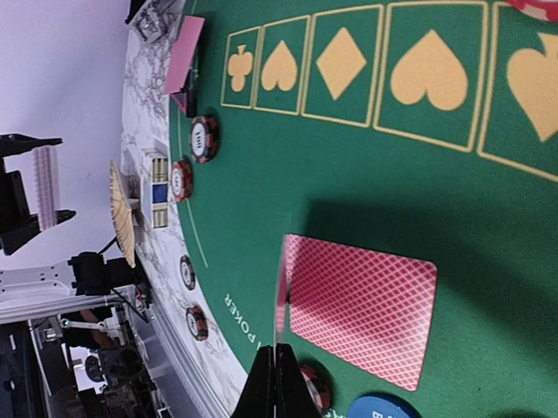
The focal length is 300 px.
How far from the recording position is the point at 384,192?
0.384ft

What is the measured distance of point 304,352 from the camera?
169 millimetres

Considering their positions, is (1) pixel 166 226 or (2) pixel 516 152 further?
(1) pixel 166 226

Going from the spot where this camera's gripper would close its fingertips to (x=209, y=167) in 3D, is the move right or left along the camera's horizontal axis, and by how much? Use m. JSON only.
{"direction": "left", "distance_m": 0.052}

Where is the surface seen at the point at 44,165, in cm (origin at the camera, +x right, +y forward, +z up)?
(-16.6, 17.5, 3.1)

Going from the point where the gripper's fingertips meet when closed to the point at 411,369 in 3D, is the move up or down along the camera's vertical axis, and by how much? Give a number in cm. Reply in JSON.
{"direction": "down", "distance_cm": 1.9}

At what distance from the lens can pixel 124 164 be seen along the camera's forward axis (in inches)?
24.08

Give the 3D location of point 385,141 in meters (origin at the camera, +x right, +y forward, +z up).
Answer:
(0.046, 0.113, 0.026)

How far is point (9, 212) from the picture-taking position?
0.703 feet

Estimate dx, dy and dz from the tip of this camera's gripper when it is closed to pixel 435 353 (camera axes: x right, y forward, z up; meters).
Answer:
(0.066, 0.007, -0.008)

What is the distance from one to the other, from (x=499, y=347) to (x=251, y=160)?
6.63 inches

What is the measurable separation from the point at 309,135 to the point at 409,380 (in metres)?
0.128

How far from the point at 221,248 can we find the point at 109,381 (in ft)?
9.665

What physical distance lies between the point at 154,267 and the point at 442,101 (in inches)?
18.45

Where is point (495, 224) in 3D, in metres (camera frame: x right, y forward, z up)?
(0.075, 0.081, -0.006)

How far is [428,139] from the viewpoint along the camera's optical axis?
9.8cm

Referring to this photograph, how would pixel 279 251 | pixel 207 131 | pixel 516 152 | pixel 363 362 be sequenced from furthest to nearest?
pixel 207 131, pixel 279 251, pixel 363 362, pixel 516 152

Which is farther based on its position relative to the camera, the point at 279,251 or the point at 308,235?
the point at 279,251

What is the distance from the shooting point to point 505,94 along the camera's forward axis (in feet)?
0.236

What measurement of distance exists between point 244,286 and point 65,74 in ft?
2.104

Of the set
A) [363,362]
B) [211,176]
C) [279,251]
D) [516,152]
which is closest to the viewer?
[516,152]

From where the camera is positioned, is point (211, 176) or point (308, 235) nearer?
point (308, 235)

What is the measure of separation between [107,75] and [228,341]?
0.635 m

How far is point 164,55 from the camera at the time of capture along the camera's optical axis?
33.3 cm

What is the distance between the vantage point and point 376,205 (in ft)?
0.397

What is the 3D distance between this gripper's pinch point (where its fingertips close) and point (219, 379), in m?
0.259

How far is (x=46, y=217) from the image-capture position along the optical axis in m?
0.180
